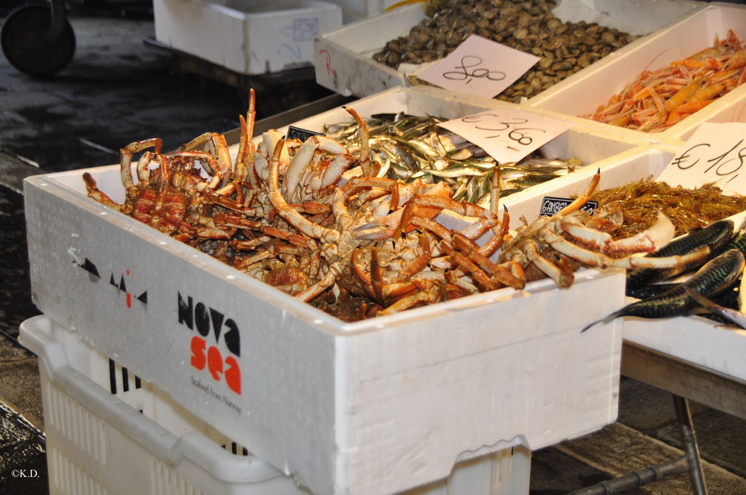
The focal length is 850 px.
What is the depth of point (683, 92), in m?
3.318
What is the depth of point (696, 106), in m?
3.197
